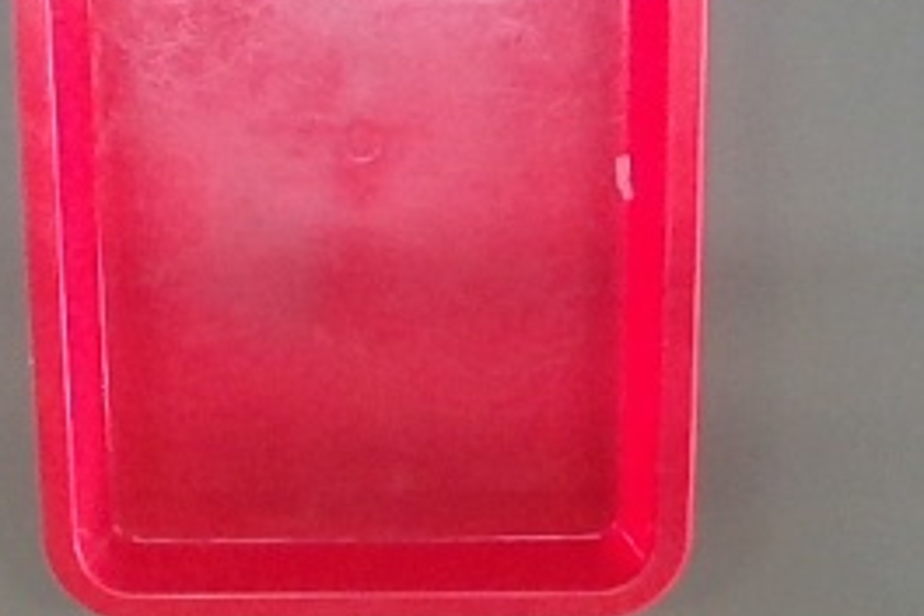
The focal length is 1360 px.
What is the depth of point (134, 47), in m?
0.550
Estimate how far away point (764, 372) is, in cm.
56.8
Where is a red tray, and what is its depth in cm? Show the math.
Position in the image: (43, 194)
Endpoints: (24, 205), (700, 199)
Apparent size = sqrt((700 - 24)**2 + (205 - 199)**2) = 676 px
Physical size ~ 26.6 cm
Distance = focal length * physical size / apparent size = 1360 * 26.6 / 676 = 53.5 cm
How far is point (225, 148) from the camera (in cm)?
55.6
